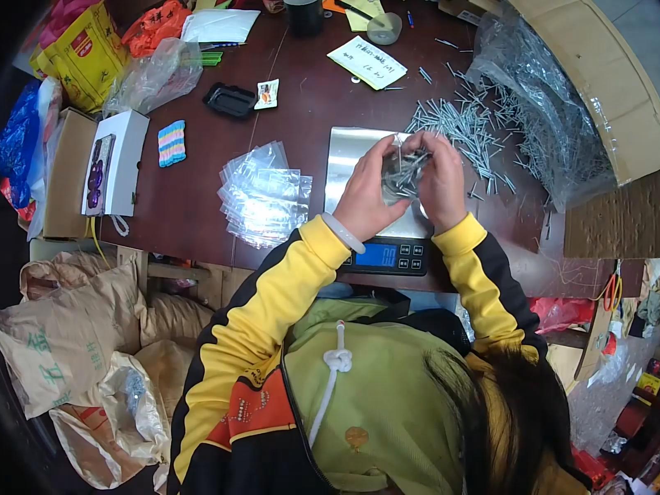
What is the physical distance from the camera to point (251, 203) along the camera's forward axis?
0.399 metres

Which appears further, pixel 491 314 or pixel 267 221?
pixel 267 221

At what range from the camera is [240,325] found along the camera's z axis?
0.924ft

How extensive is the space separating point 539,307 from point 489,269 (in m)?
0.631

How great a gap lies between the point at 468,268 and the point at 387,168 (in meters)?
0.179

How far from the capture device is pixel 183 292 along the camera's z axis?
888 mm

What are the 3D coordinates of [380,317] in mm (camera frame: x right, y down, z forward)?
(79, 111, 386)

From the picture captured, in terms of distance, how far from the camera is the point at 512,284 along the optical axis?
0.269m

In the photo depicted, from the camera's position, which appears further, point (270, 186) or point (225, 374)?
point (270, 186)

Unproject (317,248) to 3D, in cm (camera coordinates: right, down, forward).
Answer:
(-1.3, 0.1, 28.4)

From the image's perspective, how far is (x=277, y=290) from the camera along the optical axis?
286mm

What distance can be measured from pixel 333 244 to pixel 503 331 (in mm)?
248

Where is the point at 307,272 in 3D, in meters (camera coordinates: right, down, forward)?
(-0.025, 0.028, 0.283)

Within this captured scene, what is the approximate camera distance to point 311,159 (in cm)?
39.5

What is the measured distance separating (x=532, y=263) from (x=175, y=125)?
2.487 ft

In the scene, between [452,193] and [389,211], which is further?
[389,211]

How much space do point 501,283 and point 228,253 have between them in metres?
0.417

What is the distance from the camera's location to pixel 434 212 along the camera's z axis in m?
0.277

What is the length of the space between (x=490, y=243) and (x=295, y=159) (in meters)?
0.318

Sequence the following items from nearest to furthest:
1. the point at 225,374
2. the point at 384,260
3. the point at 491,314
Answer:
the point at 225,374
the point at 491,314
the point at 384,260

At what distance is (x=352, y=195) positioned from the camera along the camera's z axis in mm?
284

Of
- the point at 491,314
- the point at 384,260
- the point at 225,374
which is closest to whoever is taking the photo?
the point at 225,374

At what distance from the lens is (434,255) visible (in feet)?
1.251
